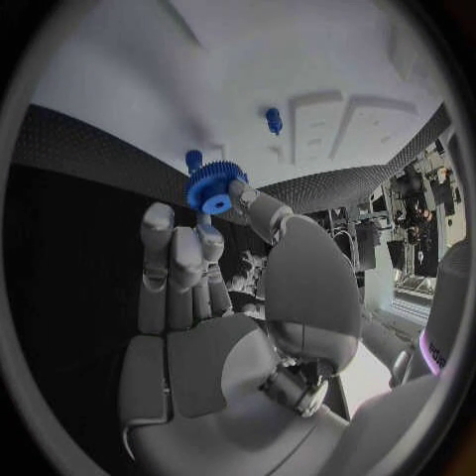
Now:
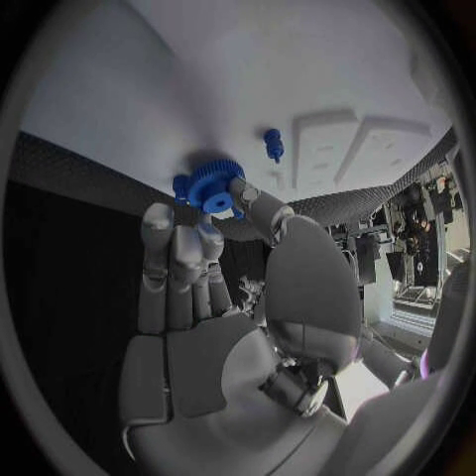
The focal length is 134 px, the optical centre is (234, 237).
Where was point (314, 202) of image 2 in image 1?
[313, 181]
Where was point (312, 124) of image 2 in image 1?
[305, 103]
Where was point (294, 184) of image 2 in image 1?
[293, 160]
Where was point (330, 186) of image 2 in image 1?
[326, 163]
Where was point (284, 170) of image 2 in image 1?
[283, 145]
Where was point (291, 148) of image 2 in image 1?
[288, 125]
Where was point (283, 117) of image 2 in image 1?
[280, 96]
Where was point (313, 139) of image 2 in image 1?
[307, 116]
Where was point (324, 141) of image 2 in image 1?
[316, 118]
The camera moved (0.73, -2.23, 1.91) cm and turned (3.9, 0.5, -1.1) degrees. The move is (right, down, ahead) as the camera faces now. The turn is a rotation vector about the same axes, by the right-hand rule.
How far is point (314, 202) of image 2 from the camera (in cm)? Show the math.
Same point in image 1: (313, 181)
Lens distortion: too large to triangulate
Depth by eye: about 25.6 cm
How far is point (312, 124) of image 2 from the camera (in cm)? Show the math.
Same point in image 1: (305, 103)
Lens distortion: too large to triangulate
Depth by eye: about 7.5 cm
